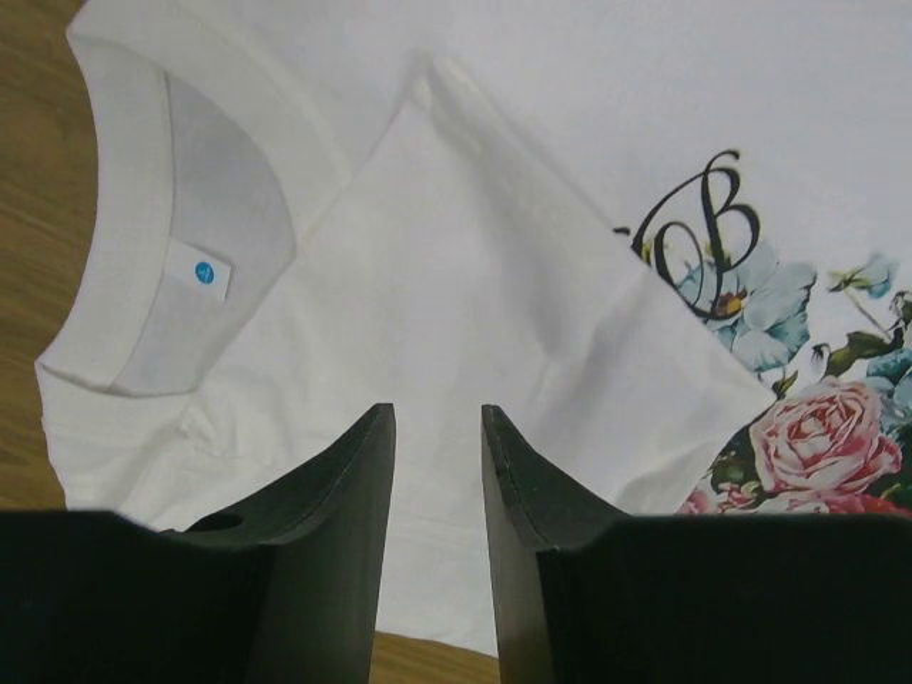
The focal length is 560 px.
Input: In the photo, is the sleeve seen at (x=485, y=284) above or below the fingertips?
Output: above
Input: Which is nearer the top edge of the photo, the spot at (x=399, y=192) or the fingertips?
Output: the spot at (x=399, y=192)
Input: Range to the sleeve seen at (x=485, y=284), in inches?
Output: 8.7
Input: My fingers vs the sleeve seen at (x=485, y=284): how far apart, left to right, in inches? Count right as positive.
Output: 0.6
